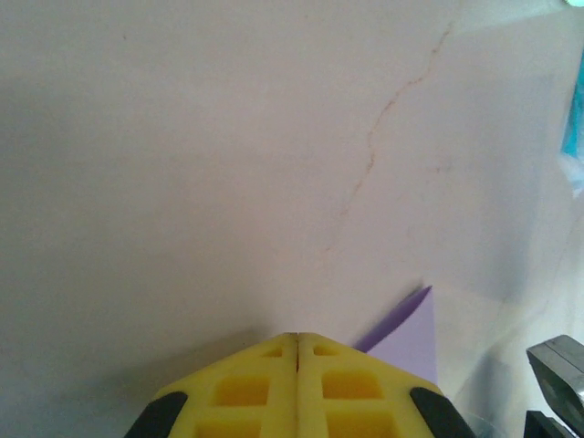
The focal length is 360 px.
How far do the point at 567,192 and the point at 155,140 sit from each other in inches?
12.54

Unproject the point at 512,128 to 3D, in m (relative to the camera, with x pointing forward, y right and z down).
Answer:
(0.187, 0.115, -0.047)

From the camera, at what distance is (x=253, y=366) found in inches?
2.88

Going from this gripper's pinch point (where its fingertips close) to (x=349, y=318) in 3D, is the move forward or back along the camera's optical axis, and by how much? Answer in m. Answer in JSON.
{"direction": "forward", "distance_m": 0.027}

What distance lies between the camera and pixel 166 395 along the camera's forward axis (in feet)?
0.205

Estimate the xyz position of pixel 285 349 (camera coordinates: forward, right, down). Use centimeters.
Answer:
(8.1, -0.2, 3.0)

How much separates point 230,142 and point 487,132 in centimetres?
13.9

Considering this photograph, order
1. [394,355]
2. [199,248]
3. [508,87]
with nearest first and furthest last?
[199,248] → [394,355] → [508,87]

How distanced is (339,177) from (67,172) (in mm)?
70

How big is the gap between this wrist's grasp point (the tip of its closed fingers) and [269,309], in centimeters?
1.3

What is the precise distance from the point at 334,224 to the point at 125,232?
0.195ft

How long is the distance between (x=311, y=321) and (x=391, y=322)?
44mm

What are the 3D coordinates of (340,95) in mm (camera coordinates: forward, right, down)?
(102, 14, -35)

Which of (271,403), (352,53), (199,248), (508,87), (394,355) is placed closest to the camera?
(271,403)

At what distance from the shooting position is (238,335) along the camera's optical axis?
9.1cm

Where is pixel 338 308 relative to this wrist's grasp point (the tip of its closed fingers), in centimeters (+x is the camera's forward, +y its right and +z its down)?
(2.2, 1.3, -0.6)

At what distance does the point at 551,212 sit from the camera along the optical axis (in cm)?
25.8

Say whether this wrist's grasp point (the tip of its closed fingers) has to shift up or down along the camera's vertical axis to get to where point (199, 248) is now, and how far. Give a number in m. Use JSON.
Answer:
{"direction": "up", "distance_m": 0.028}

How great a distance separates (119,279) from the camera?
0.070m

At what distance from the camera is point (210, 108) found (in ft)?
0.253

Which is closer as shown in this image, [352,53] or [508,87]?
[352,53]

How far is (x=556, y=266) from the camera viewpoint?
29.1 centimetres

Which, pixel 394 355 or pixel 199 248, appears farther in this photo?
pixel 394 355

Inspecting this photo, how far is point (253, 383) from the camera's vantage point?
72 millimetres

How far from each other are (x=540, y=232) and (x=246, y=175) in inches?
9.68

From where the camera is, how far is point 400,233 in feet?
0.435

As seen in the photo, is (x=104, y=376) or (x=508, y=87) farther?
(x=508, y=87)
